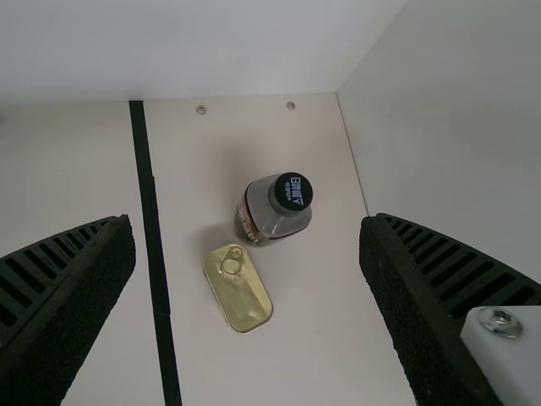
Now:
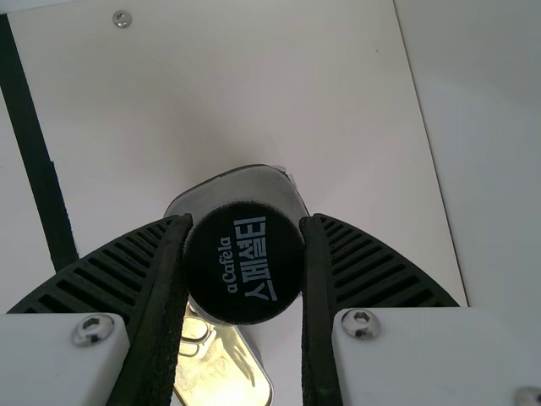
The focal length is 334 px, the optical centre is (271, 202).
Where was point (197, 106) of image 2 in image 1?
[236, 157]
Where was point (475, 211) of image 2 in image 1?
hidden
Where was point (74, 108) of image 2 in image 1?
[170, 150]
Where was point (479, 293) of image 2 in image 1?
hidden
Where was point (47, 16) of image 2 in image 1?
[163, 104]
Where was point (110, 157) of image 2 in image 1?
[186, 178]
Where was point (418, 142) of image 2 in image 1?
[353, 190]
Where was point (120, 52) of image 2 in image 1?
[198, 125]
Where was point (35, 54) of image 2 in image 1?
[153, 121]
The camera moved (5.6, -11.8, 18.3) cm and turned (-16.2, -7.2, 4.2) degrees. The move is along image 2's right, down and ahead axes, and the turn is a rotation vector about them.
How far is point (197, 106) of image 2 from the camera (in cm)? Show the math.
Match in image 1: (236, 157)
Lens distortion: small
With the camera's turn undone = (236, 157) rotated by (16.2, 7.2, -4.2) degrees = (270, 56)
Disparity in x = 270 - 197 = 73 px
Pixels from centre = 270 - 271 = -1 px
Depth = (focal length * move right - pixels from centre * move ahead) / disparity = (334 * 5.6 - (-1) * 18.3) / 73 = (1870.4 - (-18.3)) / 73 = 1888.7 / 73 = 25.9 cm
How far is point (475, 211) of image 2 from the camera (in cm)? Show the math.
Match in image 1: hidden, so can't triangulate
Estimated depth: about 26.0 cm
